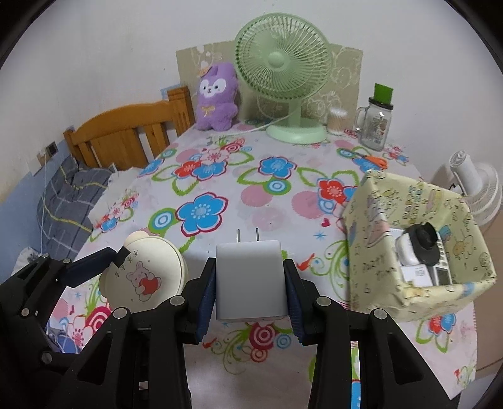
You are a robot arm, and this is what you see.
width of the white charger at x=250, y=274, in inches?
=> About 1.5 inches.
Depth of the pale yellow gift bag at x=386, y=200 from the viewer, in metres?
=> About 0.206 metres.
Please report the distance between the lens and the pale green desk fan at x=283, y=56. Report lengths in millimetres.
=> About 273 millimetres.
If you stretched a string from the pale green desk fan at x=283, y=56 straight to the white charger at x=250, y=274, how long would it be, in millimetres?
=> About 382 millimetres.
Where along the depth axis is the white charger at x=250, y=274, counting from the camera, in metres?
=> About 0.101 metres.
